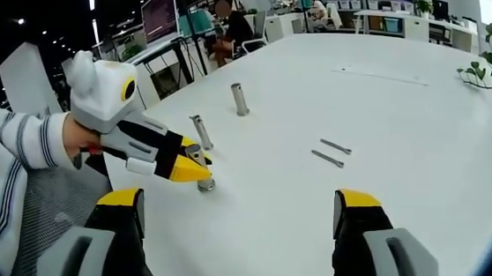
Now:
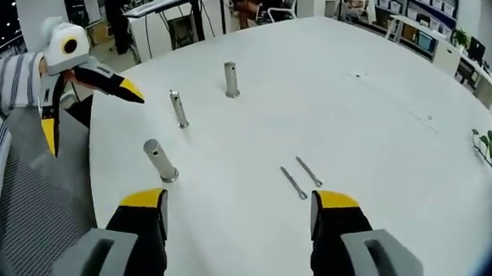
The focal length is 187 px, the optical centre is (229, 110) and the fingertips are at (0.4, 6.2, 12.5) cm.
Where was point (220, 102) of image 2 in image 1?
[235, 121]
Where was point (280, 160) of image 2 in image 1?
[307, 145]
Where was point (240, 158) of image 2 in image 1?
[272, 155]
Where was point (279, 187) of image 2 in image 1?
[316, 164]
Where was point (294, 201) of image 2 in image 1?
[332, 170]
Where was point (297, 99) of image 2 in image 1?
[301, 100]
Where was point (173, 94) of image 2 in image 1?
[195, 118]
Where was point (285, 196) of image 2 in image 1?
[324, 169]
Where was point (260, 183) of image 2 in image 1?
[299, 167]
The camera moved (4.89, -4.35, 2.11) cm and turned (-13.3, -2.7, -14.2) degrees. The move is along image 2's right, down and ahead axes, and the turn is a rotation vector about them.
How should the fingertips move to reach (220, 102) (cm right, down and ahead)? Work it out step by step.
Same point in image 1: (235, 121)
Lens distortion: small
Corrected for the turn = (235, 121) rotated by (13.3, 2.7, 14.2) degrees = (246, 80)
Parallax in x = 246 - 220 = 26 px
Pixels from centre = 246 - 229 = 17 px
Depth = (focal length · move right - pixels from centre · move ahead) / parallax = (187 · 4.89 - 17 · 2.11) / 26 = (914.43 - 35.87) / 26 = 878.56 / 26 = 33.8 cm
Right of the camera = (x - centre x) · depth / focal length = (220 - 229) · 33.8 / 187 = -1.6 cm
Down from the camera = (y - centre y) · depth / focal length = (102 - 110) · 33.8 / 187 = -1.4 cm
Offset = (right, down, depth) - fingertips = (-1.6, -1.4, 33.8) - (0.4, 6.2, 12.5) = (-2.0, -7.6, 21.3) cm
Between the fingers? no
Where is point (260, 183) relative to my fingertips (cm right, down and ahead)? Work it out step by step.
Same point in image 1: (299, 167)
Lens distortion: small
Corrected for the turn = (299, 167) rotated by (13.3, 2.7, 14.2) degrees = (295, 139)
Parallax in y = 139 - 183 = -44 px
Pixels from centre = 139 - 110 = 29 px
Depth = (focal length · move down - pixels from centre · move ahead) / parallax = (187 · (-4.35) - 29 · 2.11) / (-44) = (-813.45 - 61.19) / (-44) = -874.64 / (-44) = 19.9 cm
Right of the camera ≈ 3.5 cm
Down from the camera ≈ 8.4 cm
Offset = (right, down, depth) - fingertips = (3.5, 8.4, 19.9) - (0.4, 6.2, 12.5) = (3.1, 2.2, 7.4) cm
Between the fingers? no
